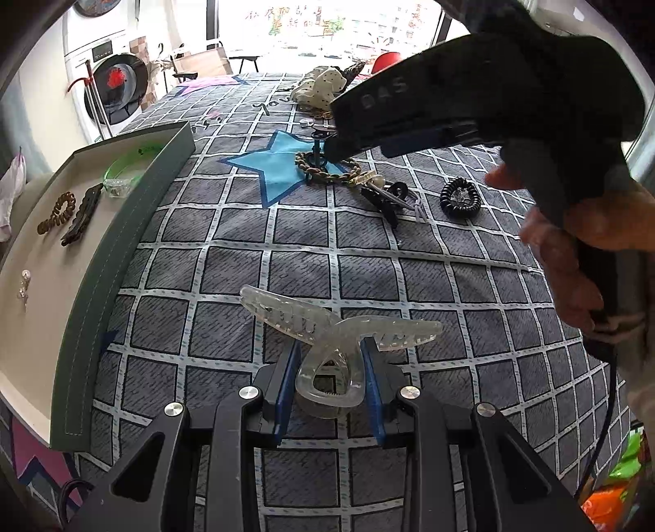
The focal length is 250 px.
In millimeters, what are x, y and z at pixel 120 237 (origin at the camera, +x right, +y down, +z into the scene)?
(-142, -29, 126)

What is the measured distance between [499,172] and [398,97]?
0.061 metres

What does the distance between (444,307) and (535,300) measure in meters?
0.108

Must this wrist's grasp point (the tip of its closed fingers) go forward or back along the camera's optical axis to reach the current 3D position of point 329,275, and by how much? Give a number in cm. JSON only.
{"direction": "forward", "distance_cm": 2.5}

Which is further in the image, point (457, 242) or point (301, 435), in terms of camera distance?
point (457, 242)

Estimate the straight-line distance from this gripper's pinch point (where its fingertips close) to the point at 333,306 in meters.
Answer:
0.025

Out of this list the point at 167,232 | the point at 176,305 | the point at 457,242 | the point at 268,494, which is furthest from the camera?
the point at 457,242

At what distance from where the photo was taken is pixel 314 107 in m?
0.294

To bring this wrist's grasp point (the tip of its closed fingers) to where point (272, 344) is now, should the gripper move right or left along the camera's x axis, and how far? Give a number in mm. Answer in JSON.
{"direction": "left", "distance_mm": 31}

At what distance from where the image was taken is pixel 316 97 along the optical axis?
0.274 meters

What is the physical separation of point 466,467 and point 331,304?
0.364ft

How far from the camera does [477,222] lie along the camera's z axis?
20.8cm

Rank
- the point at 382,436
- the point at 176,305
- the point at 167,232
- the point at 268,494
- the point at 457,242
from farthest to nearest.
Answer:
the point at 457,242
the point at 167,232
the point at 176,305
the point at 268,494
the point at 382,436

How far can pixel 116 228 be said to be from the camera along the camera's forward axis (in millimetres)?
120

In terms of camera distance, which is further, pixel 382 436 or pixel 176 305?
pixel 176 305

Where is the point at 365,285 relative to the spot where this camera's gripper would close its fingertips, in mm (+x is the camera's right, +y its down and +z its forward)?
(22, -32, 25)

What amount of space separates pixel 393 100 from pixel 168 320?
6.17 inches

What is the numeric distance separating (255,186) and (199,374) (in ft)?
0.486

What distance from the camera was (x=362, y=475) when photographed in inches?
3.90

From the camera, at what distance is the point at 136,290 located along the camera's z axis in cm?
13.2

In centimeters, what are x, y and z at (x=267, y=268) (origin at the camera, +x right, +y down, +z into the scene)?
(-3.8, -0.8, 15.3)

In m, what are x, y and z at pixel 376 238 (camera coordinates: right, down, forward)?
(0.033, -0.030, 0.176)

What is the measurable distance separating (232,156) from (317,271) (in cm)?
15.5

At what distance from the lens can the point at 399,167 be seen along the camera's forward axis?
9.17 inches

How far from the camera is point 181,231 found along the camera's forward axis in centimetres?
15.9

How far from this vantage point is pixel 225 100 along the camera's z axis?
0.991 ft

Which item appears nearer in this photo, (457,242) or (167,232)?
(167,232)
